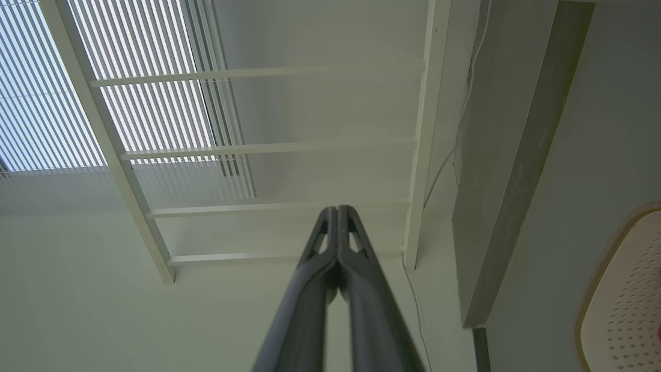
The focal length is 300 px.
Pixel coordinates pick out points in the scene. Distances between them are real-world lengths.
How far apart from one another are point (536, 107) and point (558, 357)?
0.55m

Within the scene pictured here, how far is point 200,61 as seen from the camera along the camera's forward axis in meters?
0.74

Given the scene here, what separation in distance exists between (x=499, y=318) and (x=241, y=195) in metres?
0.91

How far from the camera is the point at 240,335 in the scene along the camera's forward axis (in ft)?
3.13

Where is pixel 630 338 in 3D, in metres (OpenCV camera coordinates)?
(0.425, 0.215, 0.388)

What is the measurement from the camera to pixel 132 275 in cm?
101.8

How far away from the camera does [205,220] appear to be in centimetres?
105.2

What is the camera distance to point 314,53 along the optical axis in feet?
2.59

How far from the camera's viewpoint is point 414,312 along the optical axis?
3.191 feet

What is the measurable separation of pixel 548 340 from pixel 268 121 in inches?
36.07

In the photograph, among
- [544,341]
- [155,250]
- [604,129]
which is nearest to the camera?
[604,129]

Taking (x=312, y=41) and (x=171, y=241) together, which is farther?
(x=171, y=241)

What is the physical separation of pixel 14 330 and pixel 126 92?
98.7cm

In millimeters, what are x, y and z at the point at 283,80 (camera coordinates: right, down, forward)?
(-128, -294, 819)

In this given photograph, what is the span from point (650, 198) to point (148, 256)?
4.324 feet

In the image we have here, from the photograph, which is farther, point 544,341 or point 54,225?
point 54,225

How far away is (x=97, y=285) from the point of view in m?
1.01

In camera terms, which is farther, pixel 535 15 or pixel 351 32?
pixel 351 32

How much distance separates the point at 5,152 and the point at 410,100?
4.822 ft

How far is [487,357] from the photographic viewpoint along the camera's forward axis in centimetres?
93.8

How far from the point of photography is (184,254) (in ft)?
3.34

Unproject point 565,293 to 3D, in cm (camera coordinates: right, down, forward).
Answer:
(50.3, 23.0, 60.7)

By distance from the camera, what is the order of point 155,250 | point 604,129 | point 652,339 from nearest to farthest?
1. point 652,339
2. point 604,129
3. point 155,250
